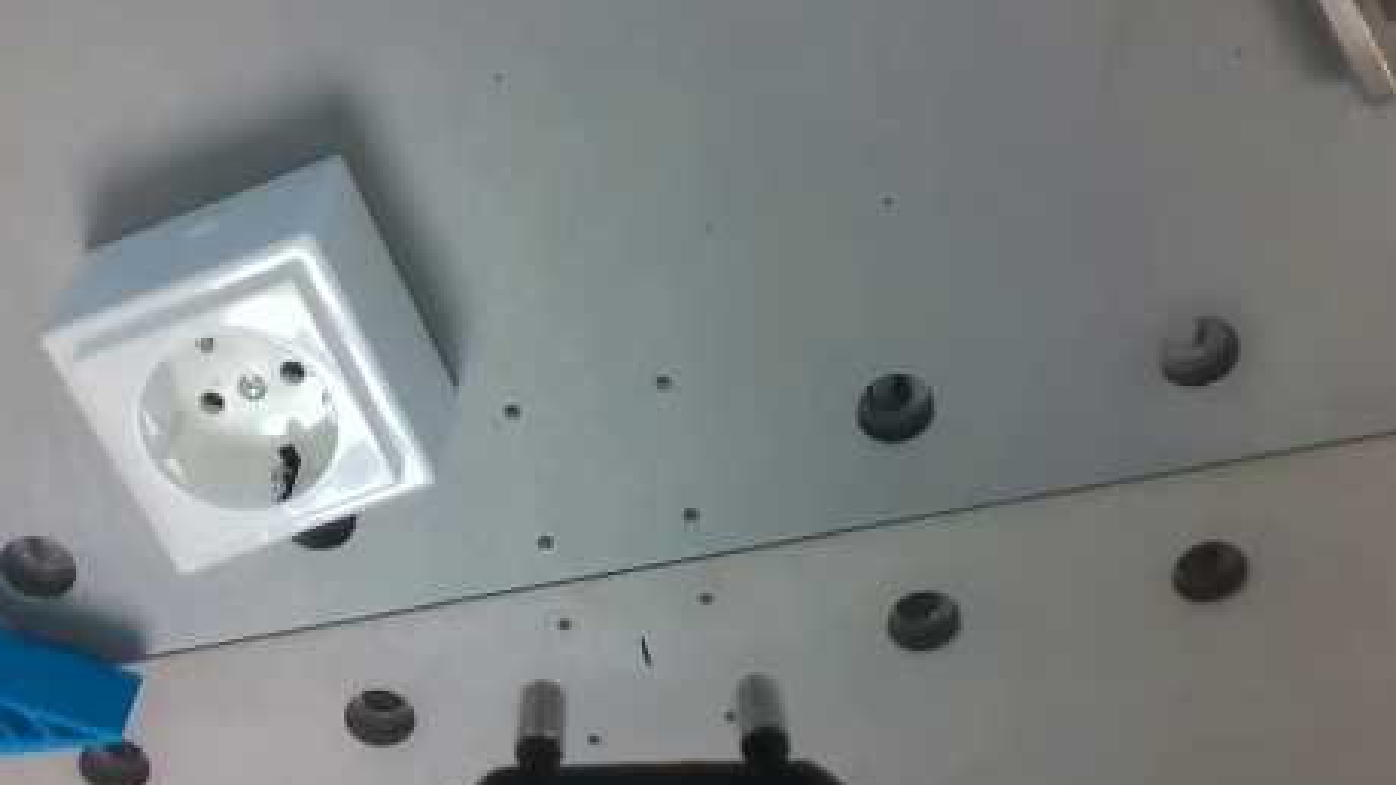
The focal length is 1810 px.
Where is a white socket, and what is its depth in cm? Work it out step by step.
Position in the image: (247, 357)
Opposite edges: (187, 214), (313, 527)
Size in pixels = √((313 − 187)² + (527 − 214)²) = 337 px
Physical size ≈ 7.5 cm
Depth = focal length × physical size ÷ size in pixels = 1810 × 7.5 ÷ 337 = 40.3 cm
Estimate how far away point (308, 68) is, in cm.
39.2
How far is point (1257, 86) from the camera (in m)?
0.40
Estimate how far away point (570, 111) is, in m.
0.40
